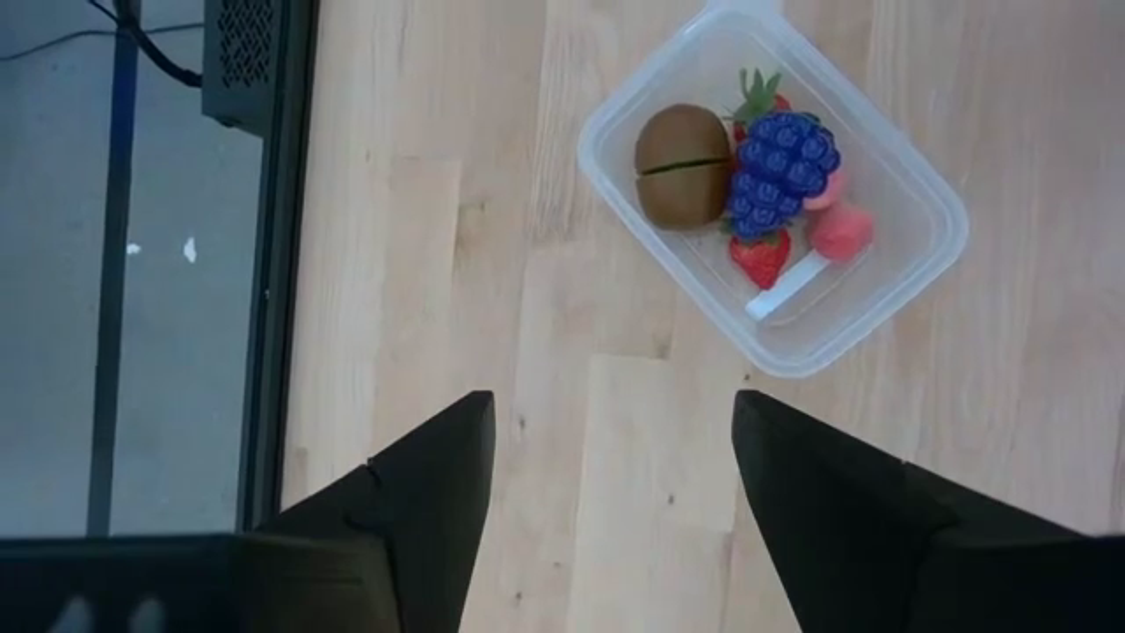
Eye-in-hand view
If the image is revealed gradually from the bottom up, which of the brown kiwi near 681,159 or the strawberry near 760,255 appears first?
the strawberry
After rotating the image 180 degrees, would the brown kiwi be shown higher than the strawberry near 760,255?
no
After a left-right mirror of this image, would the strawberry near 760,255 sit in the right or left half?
left
